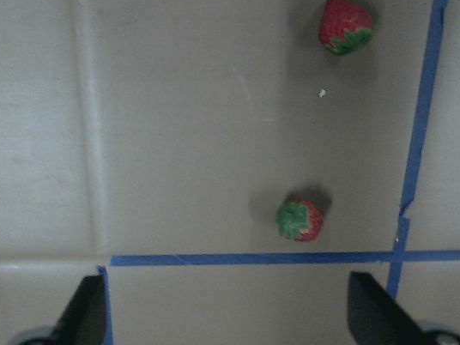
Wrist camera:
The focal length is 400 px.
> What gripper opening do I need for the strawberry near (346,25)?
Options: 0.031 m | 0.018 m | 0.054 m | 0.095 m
0.031 m
